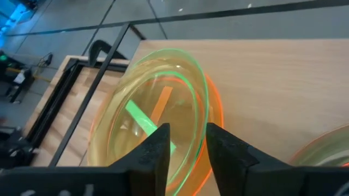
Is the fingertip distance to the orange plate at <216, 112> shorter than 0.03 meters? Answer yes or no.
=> No.
